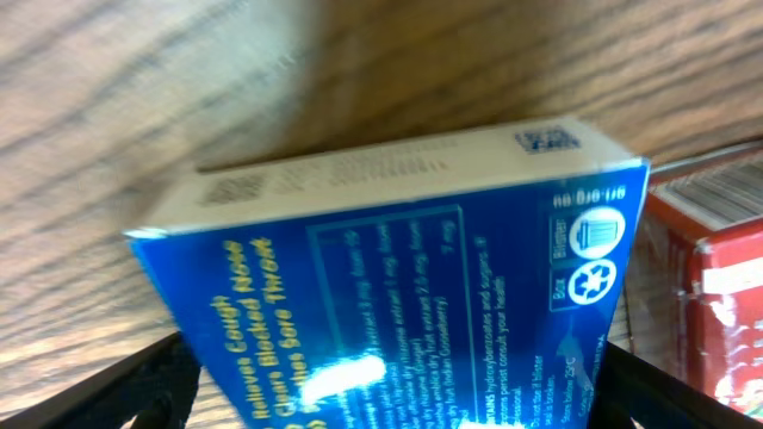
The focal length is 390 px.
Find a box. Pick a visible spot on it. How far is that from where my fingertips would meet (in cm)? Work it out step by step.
Where the fingertips would meet: pixel (377, 354), depth: about 9.5 cm
Box: pixel (388, 275), depth: about 6.2 cm
Ahead = object depth - fingertip depth = 6.2 - 9.5 = -3.3 cm
Right of the fingertips: about 0.2 cm
Down from the fingertips: about -2.5 cm
Straight-line distance = sqrt(ahead^2 + right^2 + down^2) = sqrt((-3.3)^2 + 0.2^2 + (-2.5)^2) = 4.1 cm
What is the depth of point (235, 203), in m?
0.064
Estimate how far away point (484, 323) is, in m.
0.066
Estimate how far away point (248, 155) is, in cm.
8.3
